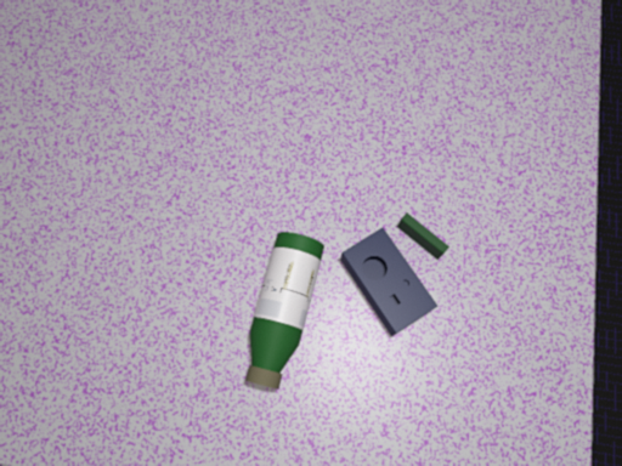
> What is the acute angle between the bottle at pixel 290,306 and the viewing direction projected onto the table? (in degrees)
15 deg
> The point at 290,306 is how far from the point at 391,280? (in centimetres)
9.3cm
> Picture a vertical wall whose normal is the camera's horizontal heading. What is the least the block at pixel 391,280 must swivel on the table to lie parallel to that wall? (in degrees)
58 deg
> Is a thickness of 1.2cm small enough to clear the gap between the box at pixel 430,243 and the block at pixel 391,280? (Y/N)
Y
